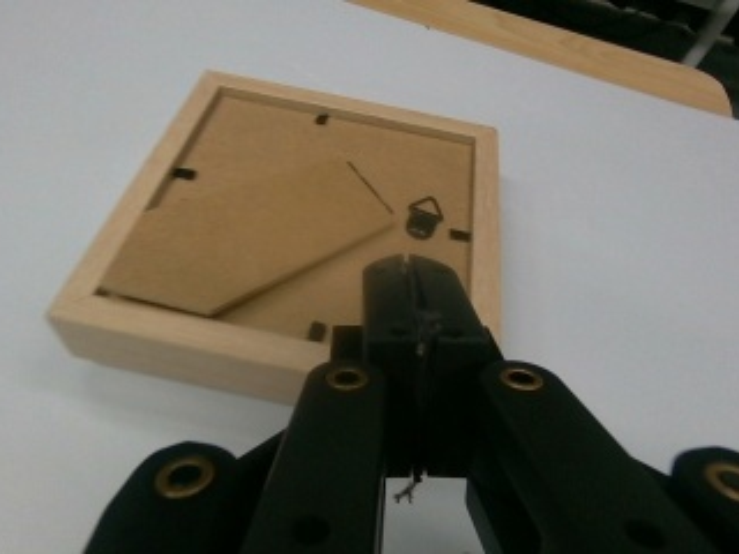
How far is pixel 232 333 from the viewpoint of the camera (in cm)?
13.3

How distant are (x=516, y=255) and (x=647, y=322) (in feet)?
0.181

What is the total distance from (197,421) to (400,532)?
2.61 inches

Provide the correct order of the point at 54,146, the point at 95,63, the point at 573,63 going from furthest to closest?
1. the point at 573,63
2. the point at 95,63
3. the point at 54,146

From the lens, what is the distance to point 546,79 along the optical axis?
0.291 meters

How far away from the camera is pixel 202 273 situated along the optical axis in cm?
14.0

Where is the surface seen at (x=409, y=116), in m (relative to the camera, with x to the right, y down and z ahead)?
(0.016, -0.065, 0.203)

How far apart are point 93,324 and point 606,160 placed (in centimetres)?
23.8

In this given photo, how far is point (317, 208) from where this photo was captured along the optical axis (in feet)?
0.538

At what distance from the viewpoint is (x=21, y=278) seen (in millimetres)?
166

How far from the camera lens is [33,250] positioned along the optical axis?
0.173 metres

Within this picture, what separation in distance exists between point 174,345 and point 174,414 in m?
0.030

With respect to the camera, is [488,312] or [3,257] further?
[3,257]

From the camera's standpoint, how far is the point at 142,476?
57 millimetres

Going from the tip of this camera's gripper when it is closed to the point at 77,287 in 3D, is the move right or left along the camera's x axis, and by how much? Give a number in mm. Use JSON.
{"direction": "left", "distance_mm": 85}

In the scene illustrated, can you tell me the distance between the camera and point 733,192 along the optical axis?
252 mm

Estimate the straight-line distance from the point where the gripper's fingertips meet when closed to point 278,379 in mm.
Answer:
44

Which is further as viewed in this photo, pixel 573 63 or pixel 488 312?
pixel 573 63

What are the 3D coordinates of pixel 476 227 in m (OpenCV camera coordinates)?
(0.036, -0.017, 0.170)

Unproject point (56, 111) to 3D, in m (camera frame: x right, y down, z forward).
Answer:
(-0.139, -0.073, 0.217)

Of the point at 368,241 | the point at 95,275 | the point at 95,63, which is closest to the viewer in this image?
the point at 95,275

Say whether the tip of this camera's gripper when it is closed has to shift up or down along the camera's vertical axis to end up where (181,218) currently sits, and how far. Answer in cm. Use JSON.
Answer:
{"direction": "up", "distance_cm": 2.4}

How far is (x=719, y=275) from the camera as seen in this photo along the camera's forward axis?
21.6cm

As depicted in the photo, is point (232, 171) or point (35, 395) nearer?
point (35, 395)

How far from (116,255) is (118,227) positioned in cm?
1.1

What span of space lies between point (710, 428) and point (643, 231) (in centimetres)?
8.9

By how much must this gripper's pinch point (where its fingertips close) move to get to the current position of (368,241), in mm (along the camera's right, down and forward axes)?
(-6, -18, 51)
